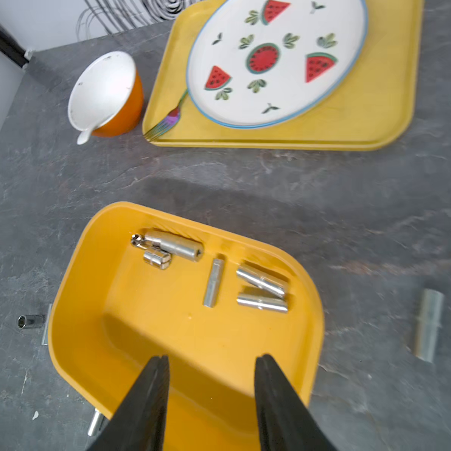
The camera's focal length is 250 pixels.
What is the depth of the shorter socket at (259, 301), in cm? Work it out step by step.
True span ≈ 4.5 cm
Edges: (237, 298), (287, 306)
Span in the image = sqrt((287 - 237)^2 + (306 - 298)^2) = 51 px
Distance = focal length * true span / span in the image = 250 * 4.5 / 51 = 22.1 cm
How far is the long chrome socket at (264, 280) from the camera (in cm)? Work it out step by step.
True span ≈ 4.8 cm
Edges: (237, 268), (286, 291)
Span in the image = sqrt((286 - 237)^2 + (291 - 268)^2) = 54 px
Distance = focal length * true span / span in the image = 250 * 4.8 / 54 = 22.2 cm
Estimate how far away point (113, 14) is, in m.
0.468
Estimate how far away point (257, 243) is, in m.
0.196
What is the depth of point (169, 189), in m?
0.327
